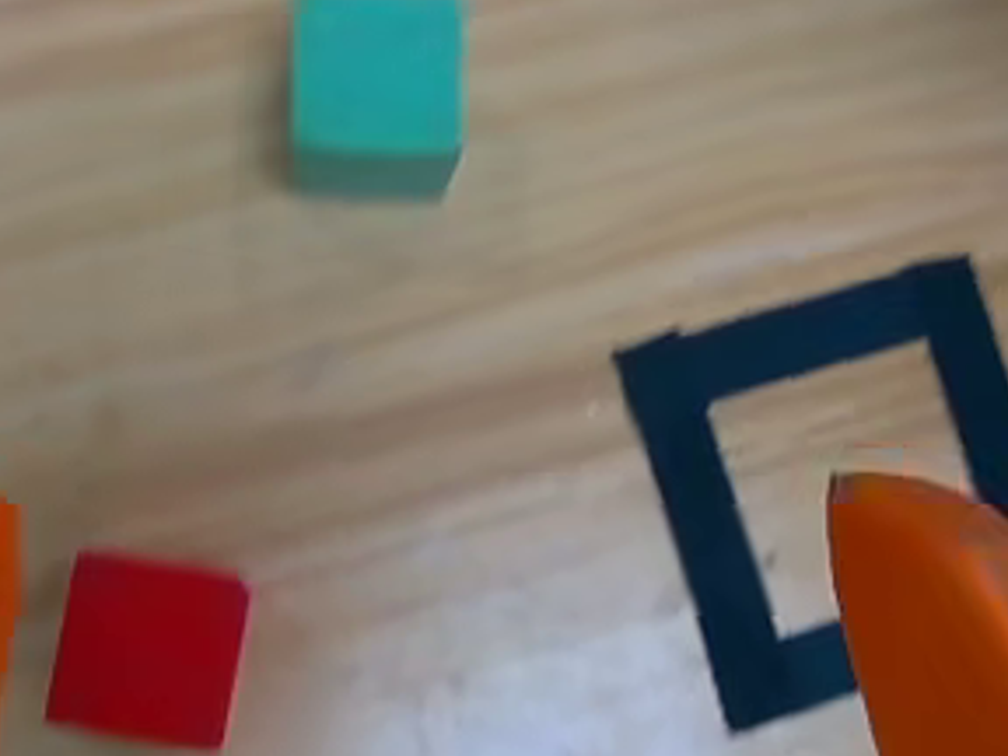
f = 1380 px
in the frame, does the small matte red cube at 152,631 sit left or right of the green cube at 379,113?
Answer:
left
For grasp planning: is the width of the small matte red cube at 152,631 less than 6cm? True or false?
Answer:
True
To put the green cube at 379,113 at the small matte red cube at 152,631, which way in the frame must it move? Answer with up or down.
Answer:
down
